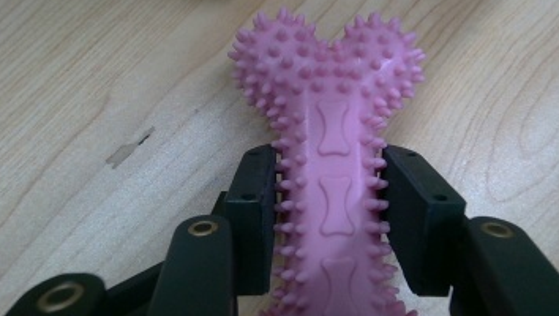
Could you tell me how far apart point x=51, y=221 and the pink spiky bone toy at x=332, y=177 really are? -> 98 mm
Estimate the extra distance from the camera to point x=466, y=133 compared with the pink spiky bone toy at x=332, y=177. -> 35 mm
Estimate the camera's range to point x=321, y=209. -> 85 mm
